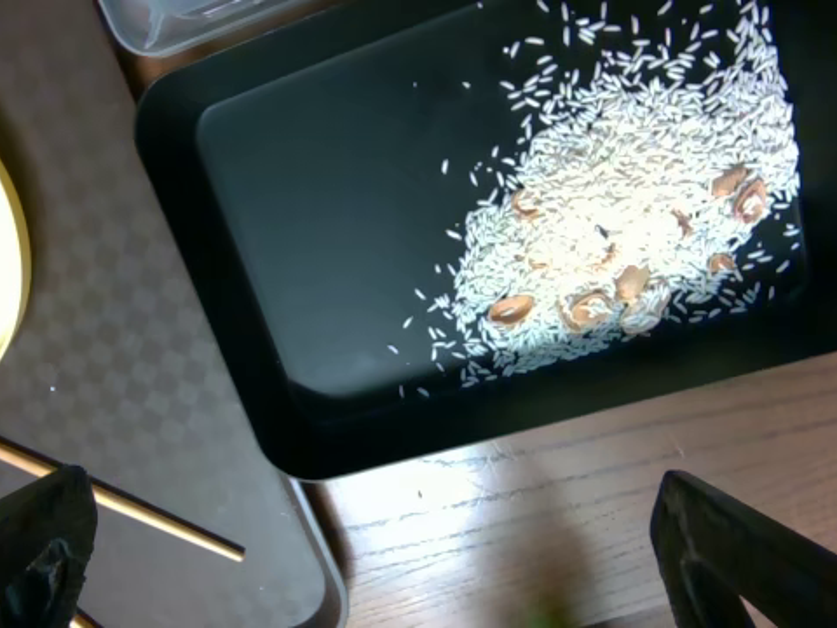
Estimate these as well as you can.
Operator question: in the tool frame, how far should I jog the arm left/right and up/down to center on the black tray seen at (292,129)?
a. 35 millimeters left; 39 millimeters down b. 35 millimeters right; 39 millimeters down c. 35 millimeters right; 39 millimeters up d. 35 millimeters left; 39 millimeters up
d
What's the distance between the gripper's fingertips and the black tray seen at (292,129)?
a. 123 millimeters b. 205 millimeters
b
